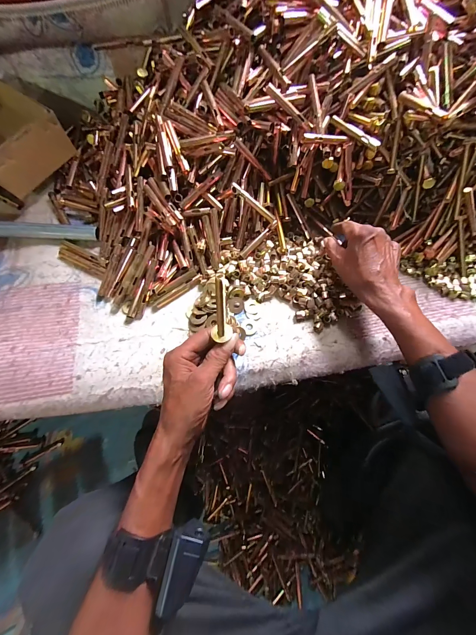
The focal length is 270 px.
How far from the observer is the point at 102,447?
2.685 feet

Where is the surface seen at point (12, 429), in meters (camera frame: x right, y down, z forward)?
(-0.633, 0.312, 0.829)

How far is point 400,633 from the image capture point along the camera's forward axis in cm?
29.4

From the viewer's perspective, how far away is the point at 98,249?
0.459 metres

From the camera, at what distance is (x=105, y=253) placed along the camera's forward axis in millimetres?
446

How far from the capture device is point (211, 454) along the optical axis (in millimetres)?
732

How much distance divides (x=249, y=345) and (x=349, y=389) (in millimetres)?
539

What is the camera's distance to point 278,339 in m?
0.404

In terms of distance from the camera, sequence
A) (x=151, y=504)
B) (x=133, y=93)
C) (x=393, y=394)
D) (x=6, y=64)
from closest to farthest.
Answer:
(x=151, y=504)
(x=393, y=394)
(x=133, y=93)
(x=6, y=64)

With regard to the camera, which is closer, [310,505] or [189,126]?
[189,126]

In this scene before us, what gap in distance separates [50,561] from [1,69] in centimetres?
80.5

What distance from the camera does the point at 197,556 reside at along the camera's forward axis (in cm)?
27.3

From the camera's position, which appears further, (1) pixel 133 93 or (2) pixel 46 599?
(1) pixel 133 93

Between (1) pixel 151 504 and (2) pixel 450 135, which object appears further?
(2) pixel 450 135

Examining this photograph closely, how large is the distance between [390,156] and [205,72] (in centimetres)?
31.4

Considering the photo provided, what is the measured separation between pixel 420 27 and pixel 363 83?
0.091 meters

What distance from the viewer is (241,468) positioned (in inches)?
27.78

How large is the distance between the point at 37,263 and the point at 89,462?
617 mm

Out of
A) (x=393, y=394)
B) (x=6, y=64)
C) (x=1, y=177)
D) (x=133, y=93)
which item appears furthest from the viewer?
(x=6, y=64)

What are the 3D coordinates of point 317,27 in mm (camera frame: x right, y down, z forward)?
(114, -411, 354)

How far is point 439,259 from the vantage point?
411 mm

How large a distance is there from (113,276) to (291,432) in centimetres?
56.6

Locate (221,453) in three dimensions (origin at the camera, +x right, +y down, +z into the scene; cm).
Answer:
(-3.8, 34.7, 72.1)
